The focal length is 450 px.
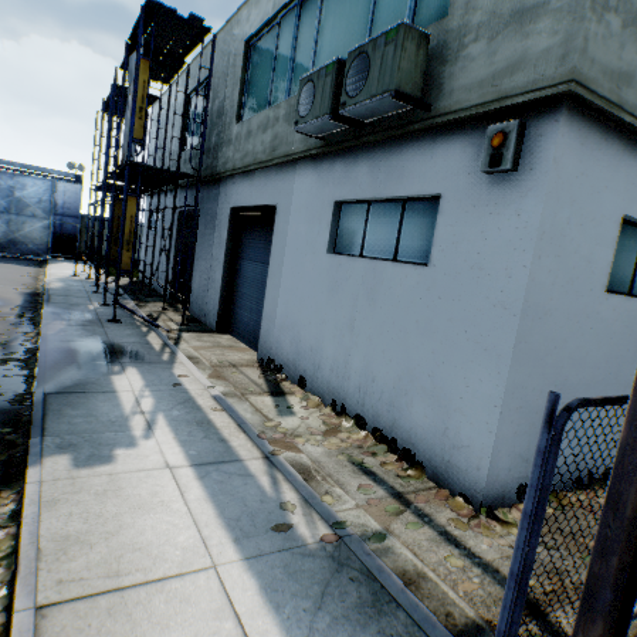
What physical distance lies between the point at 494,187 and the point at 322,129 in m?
3.86

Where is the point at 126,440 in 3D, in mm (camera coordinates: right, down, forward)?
(-2587, 1650, 6183)

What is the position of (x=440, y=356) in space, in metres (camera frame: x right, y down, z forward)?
(1.69, 0.53, 6.26)

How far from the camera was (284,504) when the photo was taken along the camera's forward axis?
517 centimetres

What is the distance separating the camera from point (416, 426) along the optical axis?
21.6 ft

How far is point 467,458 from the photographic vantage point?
5.76 m

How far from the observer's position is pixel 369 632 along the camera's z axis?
355 cm

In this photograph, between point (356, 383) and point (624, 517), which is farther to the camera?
point (356, 383)

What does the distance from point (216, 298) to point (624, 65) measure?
1201 centimetres

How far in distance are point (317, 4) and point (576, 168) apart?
25.5 ft

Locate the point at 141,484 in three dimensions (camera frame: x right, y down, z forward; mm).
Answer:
(-1999, 1875, 5161)

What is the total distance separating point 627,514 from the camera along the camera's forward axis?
2683 millimetres

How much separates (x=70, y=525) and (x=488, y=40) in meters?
7.17

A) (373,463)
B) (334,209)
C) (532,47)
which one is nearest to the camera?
(532,47)

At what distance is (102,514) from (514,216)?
5542mm

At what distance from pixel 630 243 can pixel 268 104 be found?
30.1ft

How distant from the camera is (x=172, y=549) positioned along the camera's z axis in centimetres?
416

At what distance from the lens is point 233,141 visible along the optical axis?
13.8 m

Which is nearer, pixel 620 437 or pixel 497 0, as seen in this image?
pixel 620 437

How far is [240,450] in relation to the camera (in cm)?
638

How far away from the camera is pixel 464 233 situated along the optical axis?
19.8ft

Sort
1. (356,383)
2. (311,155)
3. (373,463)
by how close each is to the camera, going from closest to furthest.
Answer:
(373,463) < (356,383) < (311,155)
